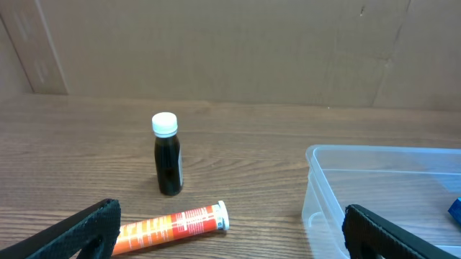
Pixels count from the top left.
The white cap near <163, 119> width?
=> 0.03 m
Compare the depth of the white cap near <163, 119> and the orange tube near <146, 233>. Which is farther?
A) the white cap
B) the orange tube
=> A
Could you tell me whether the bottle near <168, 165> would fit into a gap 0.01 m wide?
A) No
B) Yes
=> A
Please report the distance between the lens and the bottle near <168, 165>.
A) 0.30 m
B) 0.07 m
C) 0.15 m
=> A
